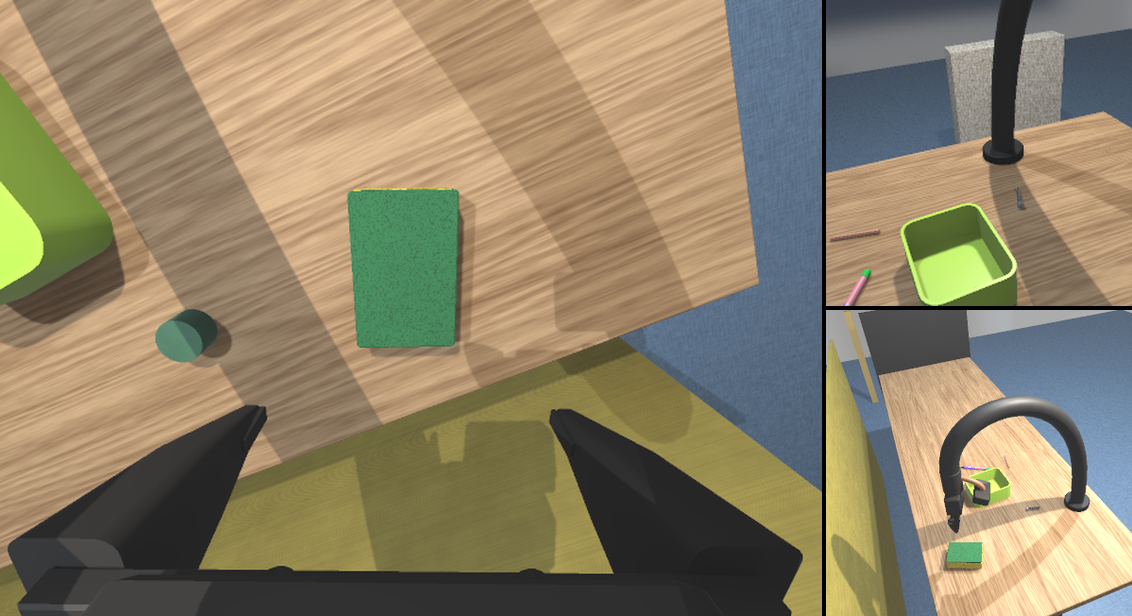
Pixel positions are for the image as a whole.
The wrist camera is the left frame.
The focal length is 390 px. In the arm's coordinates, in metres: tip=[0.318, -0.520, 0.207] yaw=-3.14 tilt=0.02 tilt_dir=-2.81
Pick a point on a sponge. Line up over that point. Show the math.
Sponge: pixel (403, 266)
Where the gripper would land: (405, 276)
Offset right in the image ≈ -0.001 m
Offset up in the image ≈ 0.006 m
Image right, in the arm's axes = (cos(yaw), sin(yaw)) = (cos(-3.14), sin(-3.14)) = (-1.000, -0.002)
Image up, in the arm's axes = (-sin(yaw), cos(yaw)) = (0.002, -1.000)
Move = offset right × image right + offset up × image up = -0.001 × (-1.000, -0.002) + 0.006 × (0.002, -1.000) = (0.001, -0.006) m
Goal = tip + move = (0.318, -0.520) + (0.001, -0.006) = (0.319, -0.526) m
Distance to move = √(0.001² + (-0.006)²) = 0.006 m
Lined up before moving (within 0.02 m)? 0.006 < 0.02, so yes
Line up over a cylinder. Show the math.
Cylinder: pixel (186, 335)
Where the gripper would land: (405, 276)
Offset right in the image ≈ -0.161 m
Offset up in the image ≈ -0.051 m
Image right, in the arm's axes = (cos(yaw), sin(yaw)) = (cos(-3.14), sin(-3.14)) = (-1.000, -0.002)
Image up, in the arm's axes = (-sin(yaw), cos(yaw)) = (0.002, -1.000)
Move = offset right × image right + offset up × image up = -0.161 × (-1.000, -0.002) + (-0.051) × (0.002, -1.000) = (0.161, 0.051) m
Goal = tip + move = (0.318, -0.520) + (0.161, 0.051) = (0.479, -0.469) m
Distance to move = √(0.161² + 0.051²) = 0.169 m
Lined up before moving (within 0.02 m)? 0.169 ≥ 0.02, so no
